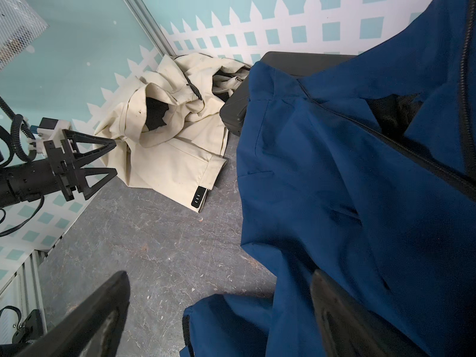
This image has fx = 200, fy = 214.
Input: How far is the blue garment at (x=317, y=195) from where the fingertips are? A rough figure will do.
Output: 17 cm
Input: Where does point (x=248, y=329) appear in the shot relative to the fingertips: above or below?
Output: below
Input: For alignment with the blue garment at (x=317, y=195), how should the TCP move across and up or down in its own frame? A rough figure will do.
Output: right by 11 cm, down by 3 cm
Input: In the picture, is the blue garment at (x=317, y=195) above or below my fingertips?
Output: above
